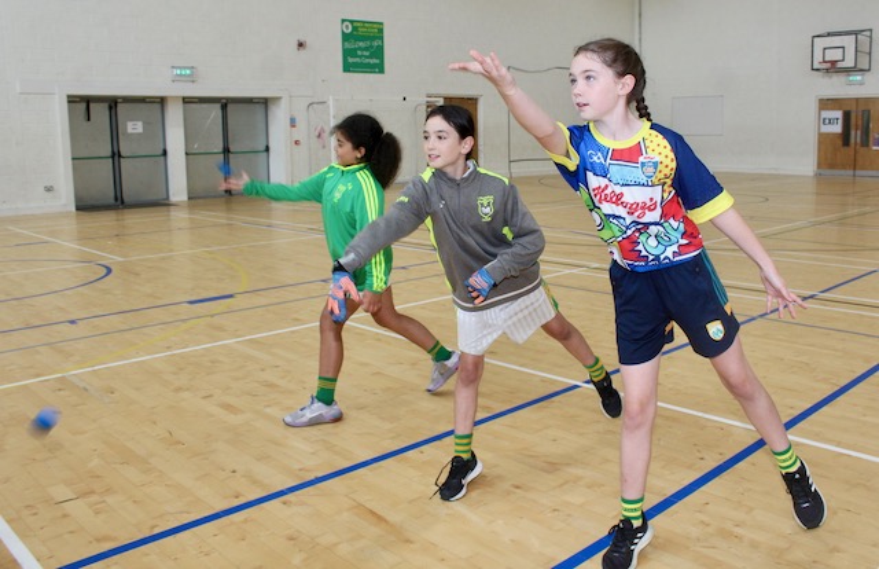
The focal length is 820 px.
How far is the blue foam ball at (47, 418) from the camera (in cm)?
295.9
